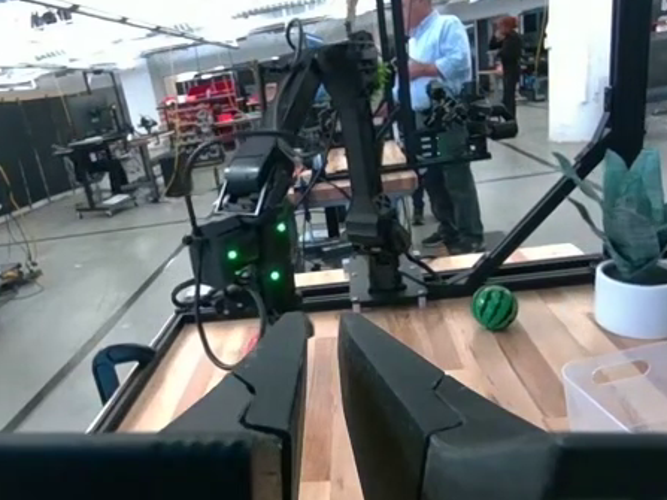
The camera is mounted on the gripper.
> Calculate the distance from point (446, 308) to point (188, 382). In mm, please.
~407 mm
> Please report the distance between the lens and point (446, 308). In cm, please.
~77.5 cm
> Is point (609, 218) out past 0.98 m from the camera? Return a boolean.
False
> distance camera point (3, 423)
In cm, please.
~202.4 cm
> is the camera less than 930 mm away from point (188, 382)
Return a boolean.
True
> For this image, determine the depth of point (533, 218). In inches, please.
~29.4 in
